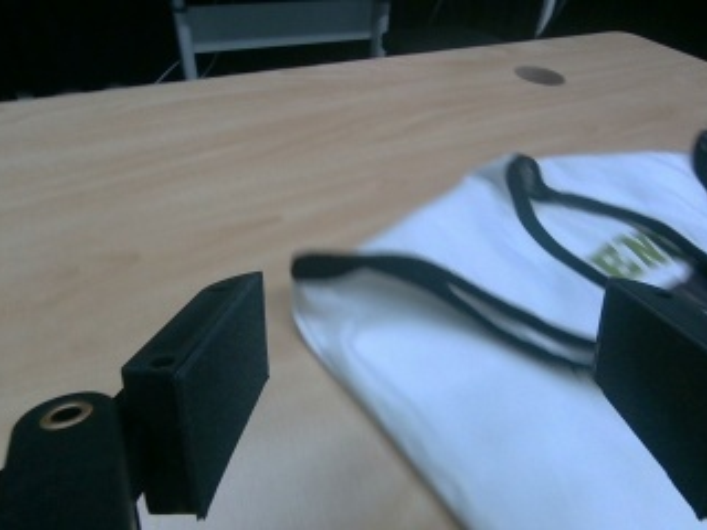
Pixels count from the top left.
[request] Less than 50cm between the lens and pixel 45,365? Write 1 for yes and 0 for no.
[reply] 1
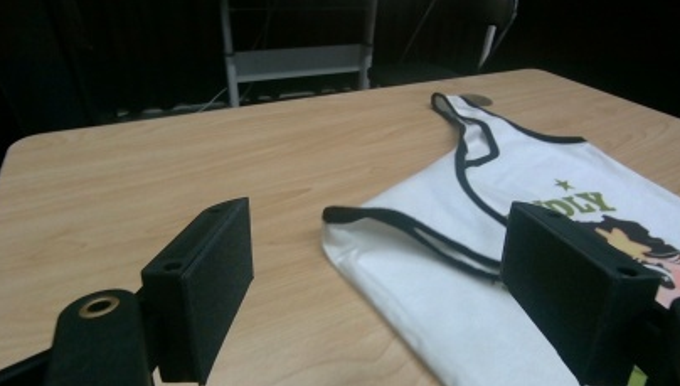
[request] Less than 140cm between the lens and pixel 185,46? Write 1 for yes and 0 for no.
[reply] 0
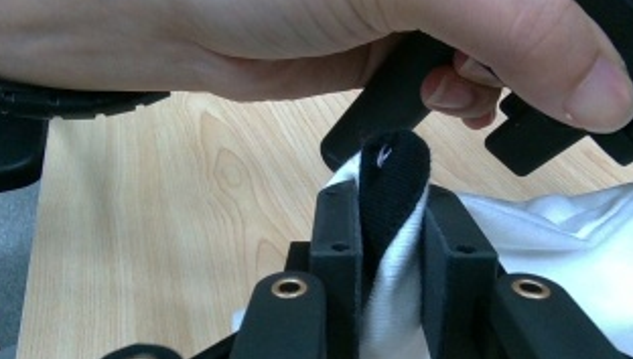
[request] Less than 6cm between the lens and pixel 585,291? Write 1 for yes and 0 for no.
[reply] 0
